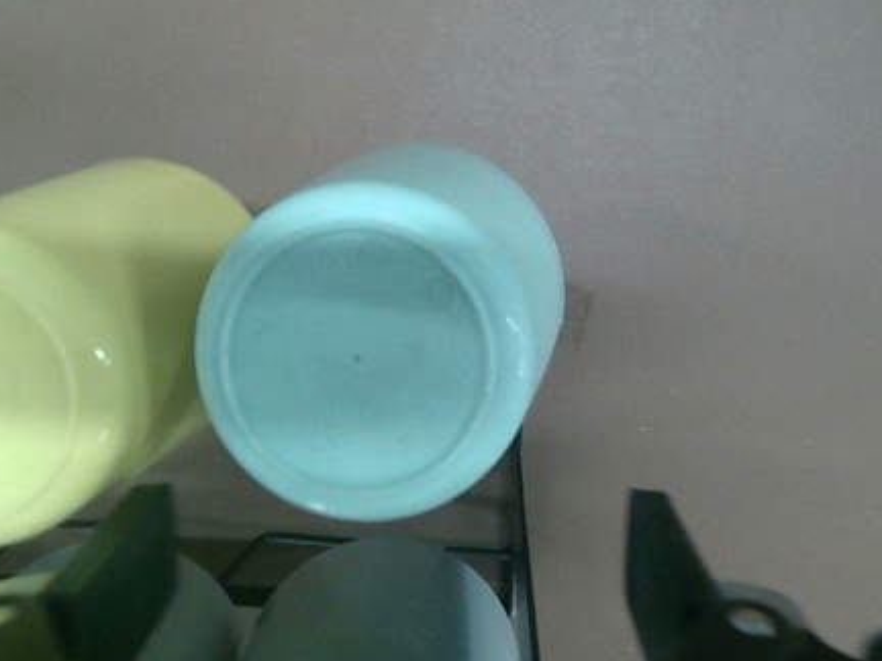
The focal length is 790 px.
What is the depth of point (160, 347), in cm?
13.8
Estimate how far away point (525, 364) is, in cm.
12.5
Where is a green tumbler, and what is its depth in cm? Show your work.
Location: (376, 353)
Edges: (307, 191), (469, 488)
Size in the image = sqrt((469 - 307)**2 + (488 - 191)**2) = 338 px
Real size ~ 5.5 cm
Distance from the camera = focal length * real size / size in the image = 790 * 5.5 / 338 = 12.9 cm
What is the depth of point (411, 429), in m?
0.129
